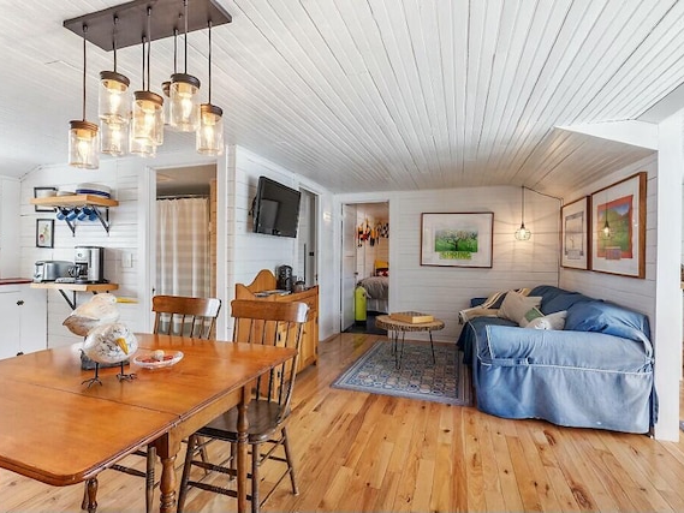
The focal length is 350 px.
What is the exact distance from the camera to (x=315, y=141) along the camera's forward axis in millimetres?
3102

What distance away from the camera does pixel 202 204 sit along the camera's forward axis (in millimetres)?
4220

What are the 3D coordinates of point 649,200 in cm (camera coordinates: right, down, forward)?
(227, -42, 252)

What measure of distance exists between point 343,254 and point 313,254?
2.26 feet

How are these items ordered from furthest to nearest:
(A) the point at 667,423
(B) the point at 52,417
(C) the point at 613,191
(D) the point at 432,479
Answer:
(C) the point at 613,191
(A) the point at 667,423
(D) the point at 432,479
(B) the point at 52,417

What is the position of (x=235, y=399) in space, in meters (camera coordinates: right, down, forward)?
(-0.43, 0.58, 1.44)

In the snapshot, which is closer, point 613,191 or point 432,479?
point 432,479

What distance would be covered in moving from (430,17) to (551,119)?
158 cm

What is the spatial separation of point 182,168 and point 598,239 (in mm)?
4303

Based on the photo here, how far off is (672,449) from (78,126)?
12.8 ft

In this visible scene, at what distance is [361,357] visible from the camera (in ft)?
14.5

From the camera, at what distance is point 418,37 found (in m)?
1.60

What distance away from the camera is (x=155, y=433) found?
979 mm

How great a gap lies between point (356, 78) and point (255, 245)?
206 centimetres

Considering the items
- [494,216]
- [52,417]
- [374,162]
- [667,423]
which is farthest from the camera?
[494,216]

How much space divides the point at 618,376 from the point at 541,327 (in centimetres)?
63

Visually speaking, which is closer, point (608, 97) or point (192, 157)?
point (608, 97)

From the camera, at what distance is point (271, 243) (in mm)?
3916

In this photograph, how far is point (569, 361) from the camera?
2.61m

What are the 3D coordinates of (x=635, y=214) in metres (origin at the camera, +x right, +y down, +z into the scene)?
(2.30, -0.33, 2.69)

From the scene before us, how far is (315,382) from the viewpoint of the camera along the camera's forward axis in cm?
356

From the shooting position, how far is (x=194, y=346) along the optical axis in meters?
1.85

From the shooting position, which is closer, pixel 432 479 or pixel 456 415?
pixel 432 479
